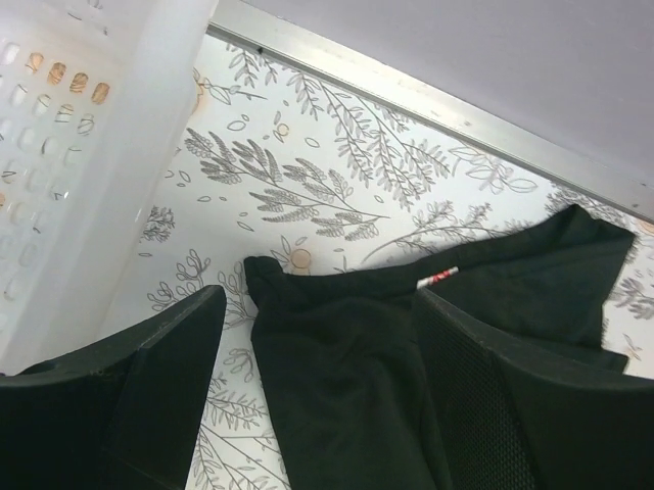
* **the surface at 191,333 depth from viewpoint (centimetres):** 11.5
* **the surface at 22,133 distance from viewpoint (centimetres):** 17.4
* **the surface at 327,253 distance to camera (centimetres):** 21.3
